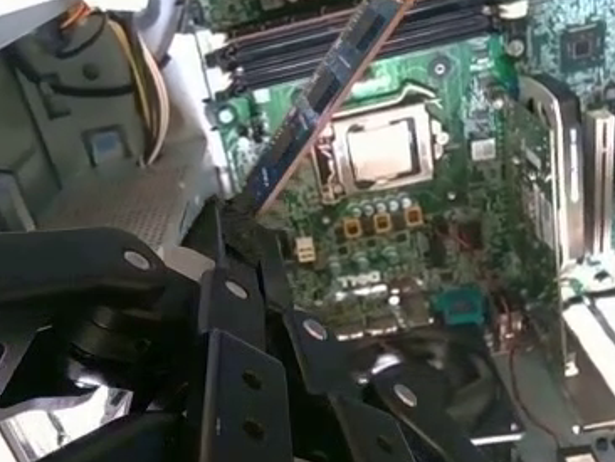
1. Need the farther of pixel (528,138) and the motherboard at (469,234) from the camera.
The motherboard at (469,234).
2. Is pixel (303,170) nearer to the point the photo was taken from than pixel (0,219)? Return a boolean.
False
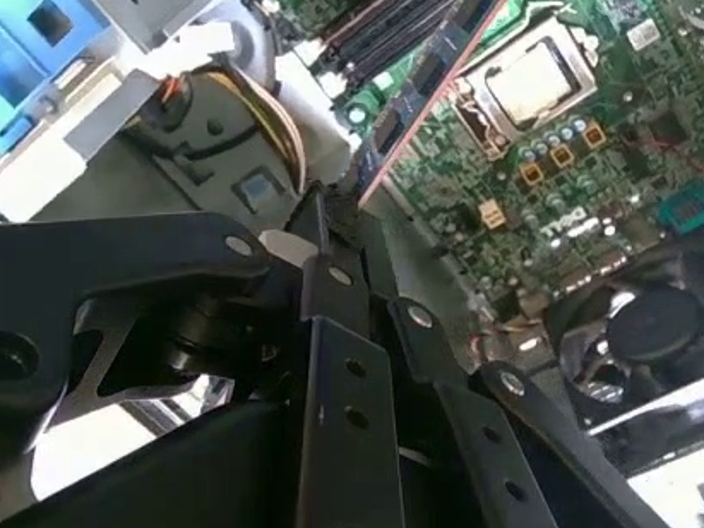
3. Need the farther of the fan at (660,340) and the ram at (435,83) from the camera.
The fan.
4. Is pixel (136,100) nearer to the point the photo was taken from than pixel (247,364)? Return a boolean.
False
